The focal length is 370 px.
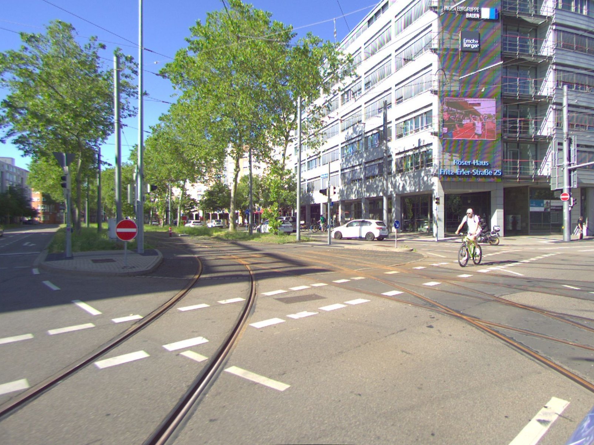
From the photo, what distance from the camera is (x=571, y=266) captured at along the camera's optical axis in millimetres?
11260

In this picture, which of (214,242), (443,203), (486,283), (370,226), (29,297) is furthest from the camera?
(443,203)

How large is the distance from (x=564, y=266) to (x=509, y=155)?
22478 mm

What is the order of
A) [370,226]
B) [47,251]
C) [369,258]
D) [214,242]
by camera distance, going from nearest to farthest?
[369,258], [47,251], [214,242], [370,226]

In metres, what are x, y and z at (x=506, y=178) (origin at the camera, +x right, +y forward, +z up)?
(16.90, 28.85, 3.41)

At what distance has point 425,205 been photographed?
116ft

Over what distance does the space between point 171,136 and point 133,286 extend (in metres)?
40.8

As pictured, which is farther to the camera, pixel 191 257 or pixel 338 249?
pixel 338 249

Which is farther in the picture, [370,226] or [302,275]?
[370,226]

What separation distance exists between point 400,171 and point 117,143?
25.3 m

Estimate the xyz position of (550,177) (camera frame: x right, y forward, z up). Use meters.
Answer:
(21.40, 30.09, 3.69)

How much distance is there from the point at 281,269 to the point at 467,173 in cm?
2504

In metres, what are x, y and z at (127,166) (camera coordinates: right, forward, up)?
(-29.14, 64.92, 9.30)

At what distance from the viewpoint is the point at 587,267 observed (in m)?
10.8

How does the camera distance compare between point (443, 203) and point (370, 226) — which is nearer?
point (370, 226)

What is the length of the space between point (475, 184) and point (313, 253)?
2046cm

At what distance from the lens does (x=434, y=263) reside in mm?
12190

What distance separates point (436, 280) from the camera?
885 cm

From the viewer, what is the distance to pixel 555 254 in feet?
46.3

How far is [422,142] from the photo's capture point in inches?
1242

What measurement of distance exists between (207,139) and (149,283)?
26948 mm

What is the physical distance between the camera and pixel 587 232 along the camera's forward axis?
105 feet

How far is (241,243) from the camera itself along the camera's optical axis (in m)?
22.5
